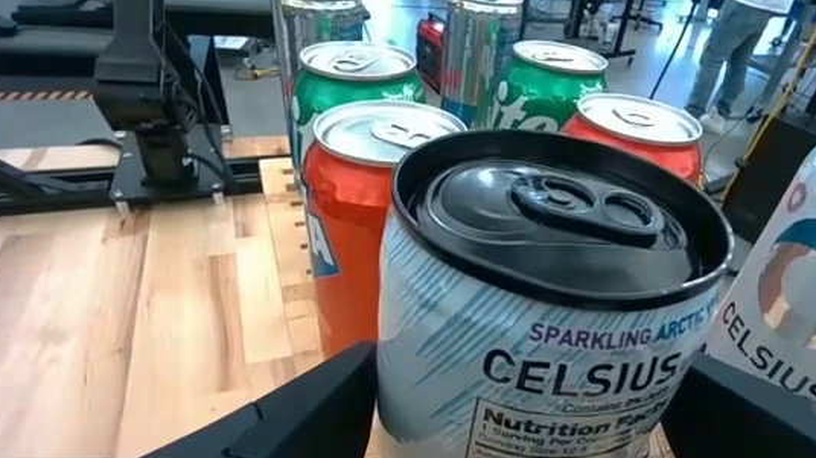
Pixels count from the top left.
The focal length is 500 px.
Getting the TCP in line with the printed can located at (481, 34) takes 0.5 cm left and 9.0 cm up.
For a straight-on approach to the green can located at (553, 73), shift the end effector 3.2 cm right and 6.3 cm up.
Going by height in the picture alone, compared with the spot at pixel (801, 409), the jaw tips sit higher.
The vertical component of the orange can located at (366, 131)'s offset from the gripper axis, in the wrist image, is 4.1 cm up.
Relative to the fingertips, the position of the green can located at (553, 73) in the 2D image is higher.
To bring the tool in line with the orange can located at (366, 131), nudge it left.
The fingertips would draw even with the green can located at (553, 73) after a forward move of 19.2 cm.
